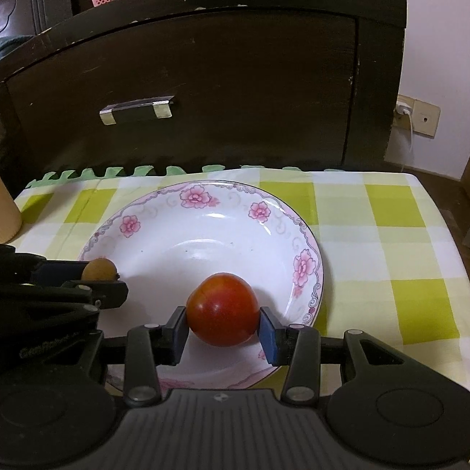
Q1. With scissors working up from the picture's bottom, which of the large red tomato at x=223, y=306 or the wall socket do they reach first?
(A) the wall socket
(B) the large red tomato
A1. (B) the large red tomato

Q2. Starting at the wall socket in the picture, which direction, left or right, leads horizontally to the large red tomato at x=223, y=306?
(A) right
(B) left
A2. (B) left

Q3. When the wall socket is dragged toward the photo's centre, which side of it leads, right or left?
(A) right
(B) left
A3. (B) left

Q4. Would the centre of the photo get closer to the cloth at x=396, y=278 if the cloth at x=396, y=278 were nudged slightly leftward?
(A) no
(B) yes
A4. (B) yes

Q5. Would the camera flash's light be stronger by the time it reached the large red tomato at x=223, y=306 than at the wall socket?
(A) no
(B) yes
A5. (B) yes

